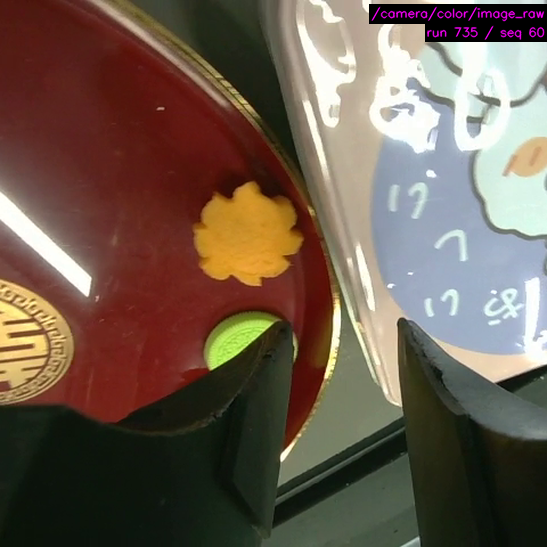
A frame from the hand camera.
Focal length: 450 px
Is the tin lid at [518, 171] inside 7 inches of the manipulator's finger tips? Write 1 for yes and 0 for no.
1
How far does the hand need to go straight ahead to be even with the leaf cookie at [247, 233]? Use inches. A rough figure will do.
Approximately 2 inches.
